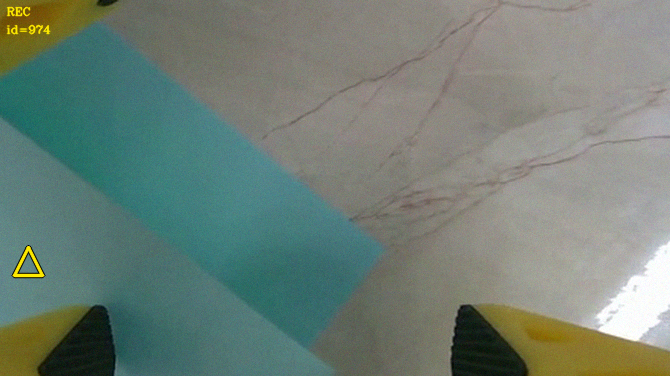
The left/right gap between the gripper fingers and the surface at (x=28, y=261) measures 54 millimeters left.
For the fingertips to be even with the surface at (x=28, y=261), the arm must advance 32 millimeters.
